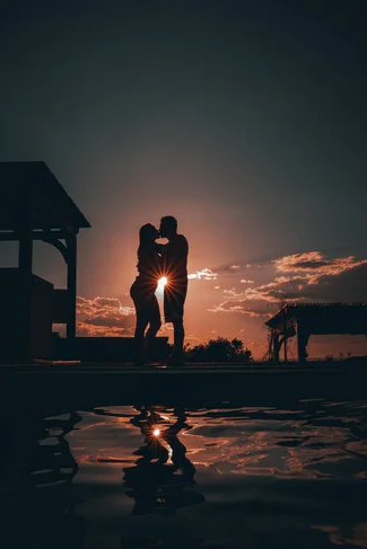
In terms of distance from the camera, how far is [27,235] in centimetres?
1127

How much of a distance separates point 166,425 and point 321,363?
234 inches

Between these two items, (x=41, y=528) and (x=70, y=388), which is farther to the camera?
(x=70, y=388)

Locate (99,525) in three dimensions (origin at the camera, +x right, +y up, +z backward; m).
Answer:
(-0.24, -0.72, -1.60)

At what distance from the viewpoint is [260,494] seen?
199 cm

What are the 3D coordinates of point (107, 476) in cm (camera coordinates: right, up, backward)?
(-31, -82, -228)

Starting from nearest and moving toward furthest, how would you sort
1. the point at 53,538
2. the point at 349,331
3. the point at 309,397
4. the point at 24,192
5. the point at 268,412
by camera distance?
1. the point at 53,538
2. the point at 268,412
3. the point at 309,397
4. the point at 24,192
5. the point at 349,331

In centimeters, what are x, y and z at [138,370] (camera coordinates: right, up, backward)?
(-53, -113, -659)

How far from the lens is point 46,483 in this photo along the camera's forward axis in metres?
2.17

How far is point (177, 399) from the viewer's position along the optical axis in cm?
528

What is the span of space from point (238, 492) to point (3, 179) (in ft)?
33.8

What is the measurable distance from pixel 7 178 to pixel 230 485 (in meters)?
10.2

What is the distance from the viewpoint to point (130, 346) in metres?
14.8

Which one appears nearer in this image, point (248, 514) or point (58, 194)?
point (248, 514)

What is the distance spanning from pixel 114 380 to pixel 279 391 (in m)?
1.57

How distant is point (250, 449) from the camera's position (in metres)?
2.91

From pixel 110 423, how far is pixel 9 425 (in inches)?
26.9

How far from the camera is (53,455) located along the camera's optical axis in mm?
2745

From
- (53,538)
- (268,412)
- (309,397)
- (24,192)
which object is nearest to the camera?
(53,538)

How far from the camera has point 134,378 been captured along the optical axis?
5365 millimetres

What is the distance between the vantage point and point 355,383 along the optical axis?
5492mm

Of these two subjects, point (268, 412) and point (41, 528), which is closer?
point (41, 528)

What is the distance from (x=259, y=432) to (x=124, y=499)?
67.2 inches
